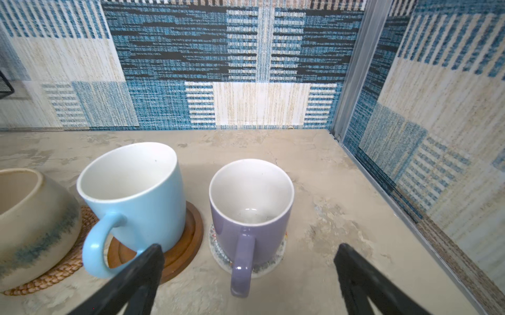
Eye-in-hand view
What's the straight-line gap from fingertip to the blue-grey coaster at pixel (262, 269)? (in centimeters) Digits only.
13.1
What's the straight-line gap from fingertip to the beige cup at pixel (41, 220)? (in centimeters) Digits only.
20.6
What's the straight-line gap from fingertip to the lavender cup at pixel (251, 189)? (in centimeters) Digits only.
14.6
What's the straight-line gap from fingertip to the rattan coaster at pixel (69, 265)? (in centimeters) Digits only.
24.2
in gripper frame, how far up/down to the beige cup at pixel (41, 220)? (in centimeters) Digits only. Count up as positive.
-3.8
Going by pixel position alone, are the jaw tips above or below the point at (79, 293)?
above
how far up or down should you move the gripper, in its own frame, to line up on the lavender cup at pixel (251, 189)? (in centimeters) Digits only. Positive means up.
-6.0
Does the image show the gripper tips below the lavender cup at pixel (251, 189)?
yes
